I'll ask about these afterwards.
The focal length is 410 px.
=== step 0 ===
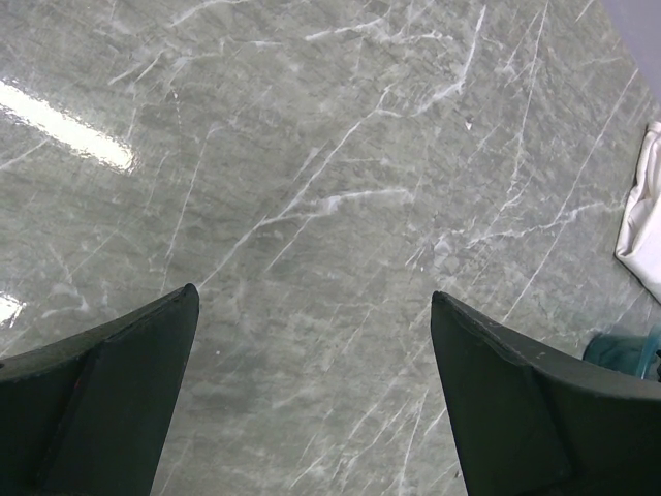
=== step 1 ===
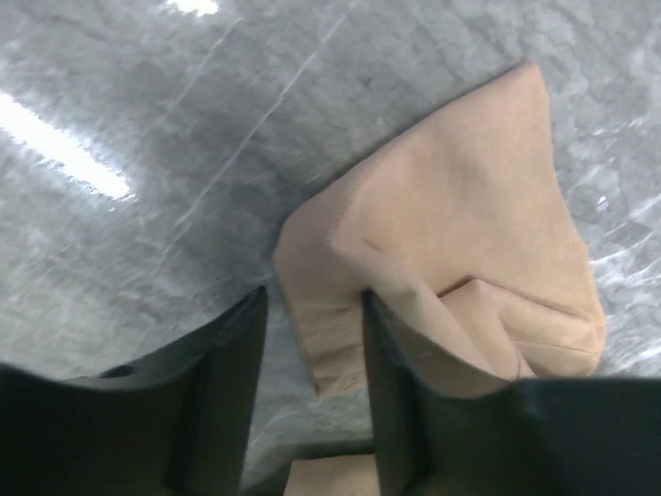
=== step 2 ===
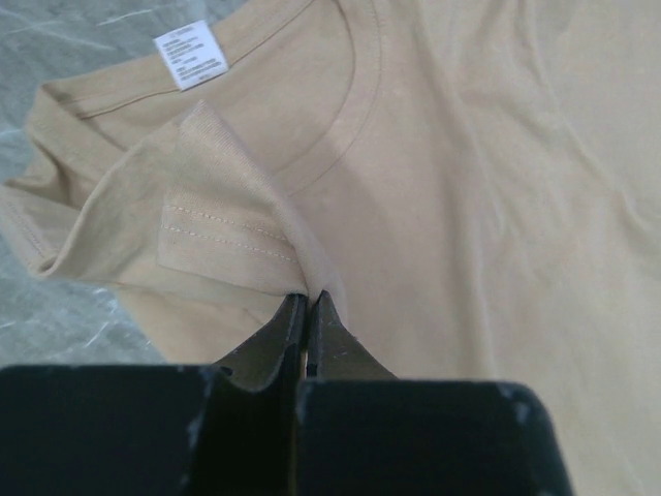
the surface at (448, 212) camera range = 264 millimetres.
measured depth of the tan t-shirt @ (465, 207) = 265 millimetres.
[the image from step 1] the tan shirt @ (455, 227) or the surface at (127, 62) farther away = The tan shirt @ (455, 227).
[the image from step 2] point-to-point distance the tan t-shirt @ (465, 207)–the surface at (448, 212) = 12 millimetres.
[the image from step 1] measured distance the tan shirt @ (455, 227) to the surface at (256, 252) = 76 millimetres.
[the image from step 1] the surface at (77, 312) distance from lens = 135 millimetres.
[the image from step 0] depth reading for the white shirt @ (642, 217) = 593 millimetres.
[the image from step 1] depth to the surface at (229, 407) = 93 millimetres.
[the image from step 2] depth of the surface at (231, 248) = 145 millimetres.
